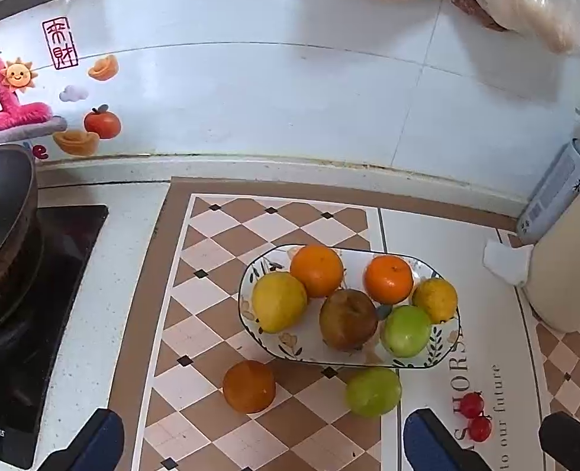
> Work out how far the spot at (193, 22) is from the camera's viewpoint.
379 mm
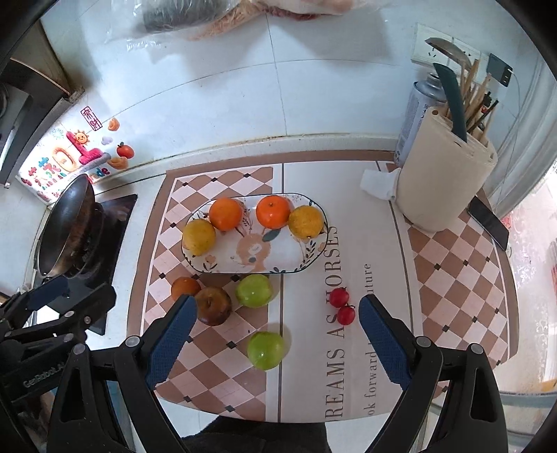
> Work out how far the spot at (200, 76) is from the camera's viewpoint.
310 mm
